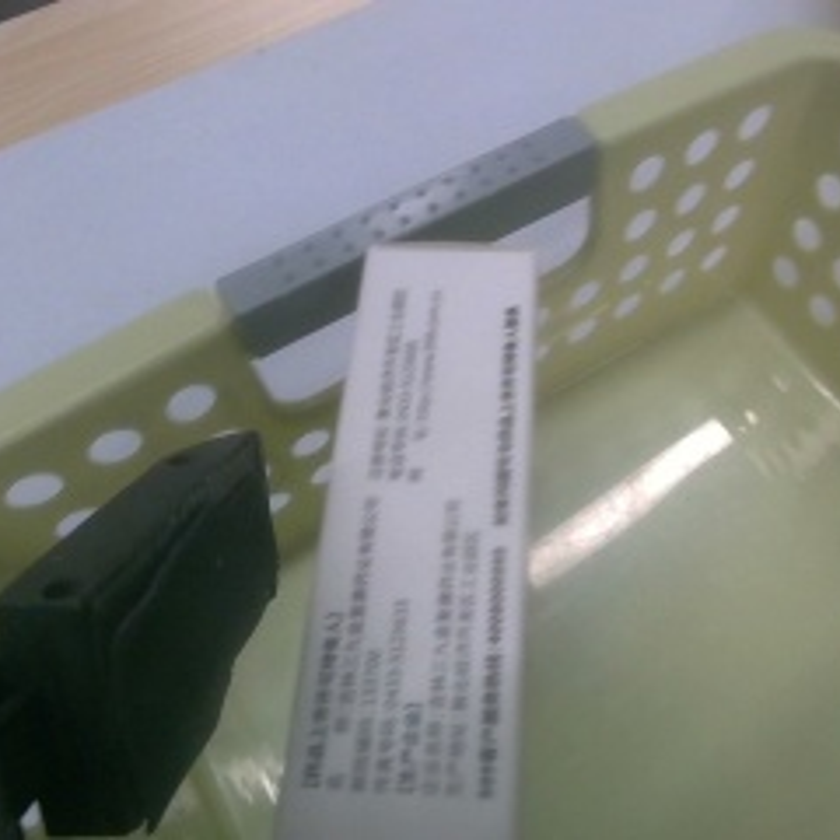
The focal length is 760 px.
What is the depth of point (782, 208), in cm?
19.9
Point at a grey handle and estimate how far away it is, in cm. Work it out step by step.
Position in the image: (285, 295)
Edges: (236, 320), (596, 149)
Apparent size = sqrt((596 - 236)**2 + (320 - 149)**2) = 399 px
Real size ~ 7.7 cm
Distance from the camera = focal length * real size / apparent size = 760 * 7.7 / 399 = 14.7 cm
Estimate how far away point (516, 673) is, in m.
0.096
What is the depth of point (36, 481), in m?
0.138
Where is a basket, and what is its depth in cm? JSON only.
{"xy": [824, 292], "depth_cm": 20.2}
